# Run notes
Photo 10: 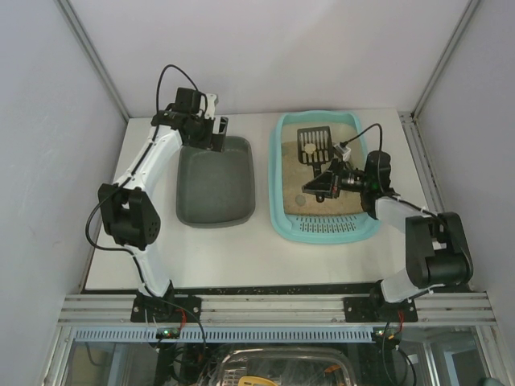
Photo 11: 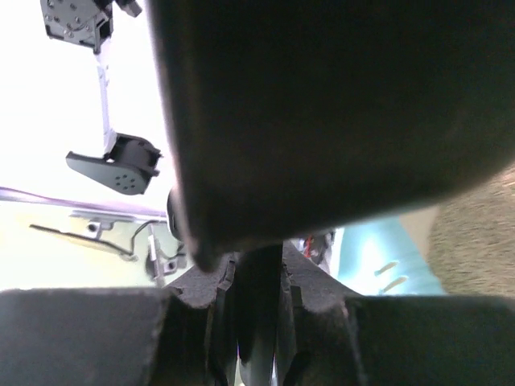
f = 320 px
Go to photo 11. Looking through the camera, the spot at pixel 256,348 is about 0.100 m away.
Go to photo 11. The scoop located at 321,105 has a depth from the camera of 0.056 m.
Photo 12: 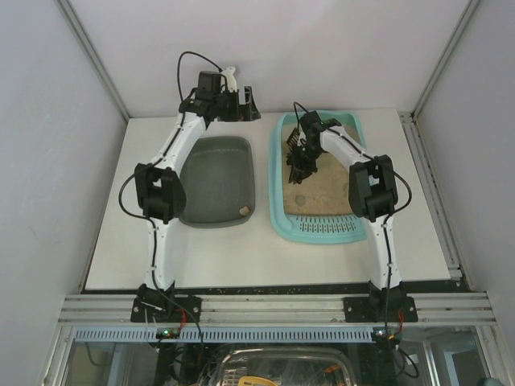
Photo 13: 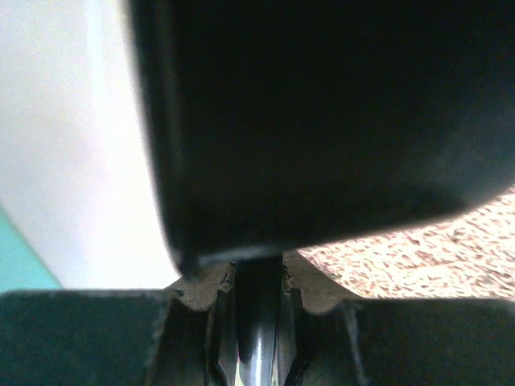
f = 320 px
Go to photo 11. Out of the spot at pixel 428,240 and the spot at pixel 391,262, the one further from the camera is the spot at pixel 428,240.
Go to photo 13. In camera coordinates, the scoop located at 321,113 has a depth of 0.057 m.
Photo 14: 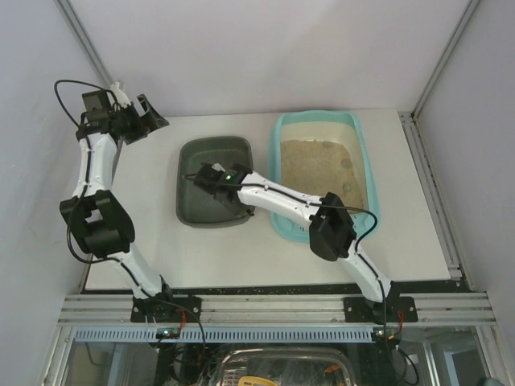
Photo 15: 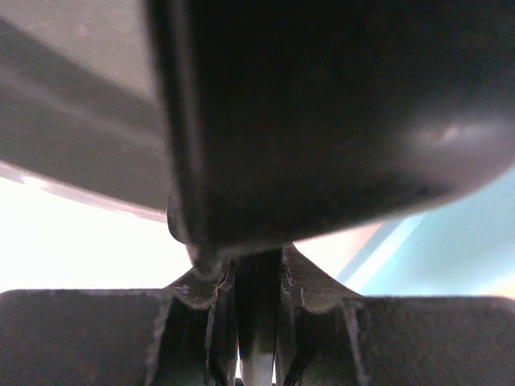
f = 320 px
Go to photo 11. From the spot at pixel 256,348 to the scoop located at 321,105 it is 0.080 m.
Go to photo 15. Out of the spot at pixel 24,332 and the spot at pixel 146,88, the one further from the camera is the spot at pixel 146,88.
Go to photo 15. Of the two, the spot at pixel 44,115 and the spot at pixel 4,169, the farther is the spot at pixel 44,115.
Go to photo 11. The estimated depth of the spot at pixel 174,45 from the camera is 0.048 m.
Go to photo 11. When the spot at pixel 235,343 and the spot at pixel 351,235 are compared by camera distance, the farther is the spot at pixel 351,235.
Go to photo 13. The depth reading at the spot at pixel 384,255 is 0.166 m.
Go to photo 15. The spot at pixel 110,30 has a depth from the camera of 0.160 m.
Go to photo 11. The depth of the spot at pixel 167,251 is 1.100 m.
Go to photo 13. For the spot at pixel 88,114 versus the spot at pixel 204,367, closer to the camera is the spot at pixel 204,367.
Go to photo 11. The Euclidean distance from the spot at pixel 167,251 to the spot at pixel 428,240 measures 0.967 m.
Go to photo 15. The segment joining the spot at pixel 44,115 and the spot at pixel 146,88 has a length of 0.053 m.
